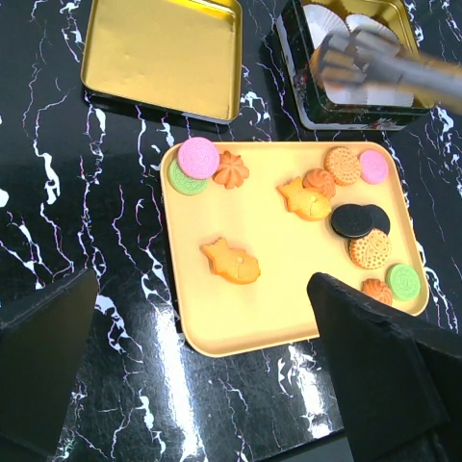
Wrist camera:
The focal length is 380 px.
If the arm picks up objects in order from the right of the image to the left, which does it grab first, the orange cookie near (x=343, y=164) or the pink disc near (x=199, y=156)? the orange cookie
A crop window starts centred on the image; to bring it closer to the orange cookie, should it slide right or left? right
